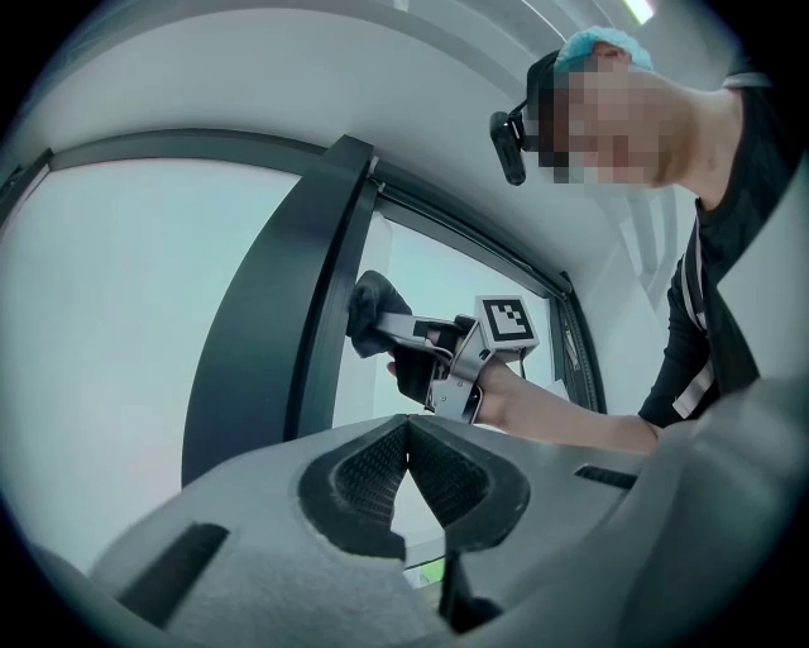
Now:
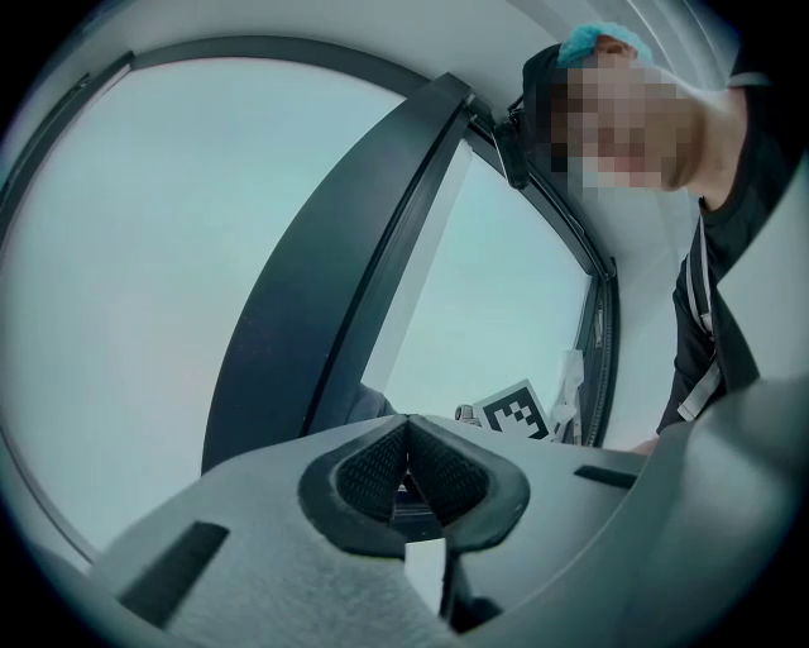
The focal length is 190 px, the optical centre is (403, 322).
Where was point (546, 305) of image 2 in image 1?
hidden
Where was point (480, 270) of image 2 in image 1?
hidden
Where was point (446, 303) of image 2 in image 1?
hidden
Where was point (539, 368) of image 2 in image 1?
hidden
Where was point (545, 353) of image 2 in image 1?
hidden
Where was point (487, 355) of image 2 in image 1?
hidden
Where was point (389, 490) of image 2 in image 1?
on the gripper
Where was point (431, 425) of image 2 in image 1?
on the gripper
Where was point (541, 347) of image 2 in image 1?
hidden
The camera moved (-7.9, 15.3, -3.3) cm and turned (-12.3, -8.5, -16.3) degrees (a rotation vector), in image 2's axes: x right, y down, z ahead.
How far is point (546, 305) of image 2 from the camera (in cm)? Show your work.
In image 1: hidden, so can't triangulate
Estimated depth ≈ 52.1 cm
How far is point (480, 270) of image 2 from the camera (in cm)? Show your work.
In image 1: hidden, so can't triangulate
Estimated depth ≈ 43.8 cm
